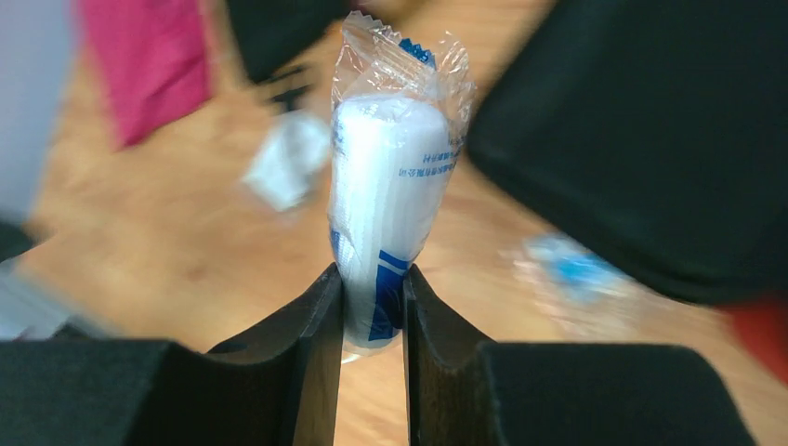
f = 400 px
What would you say the width of the white bandage roll is? [millimetres] My estimate is 30 mm.
Give me the depth of the white bandage roll. [millimetres] Maybe 97 mm.
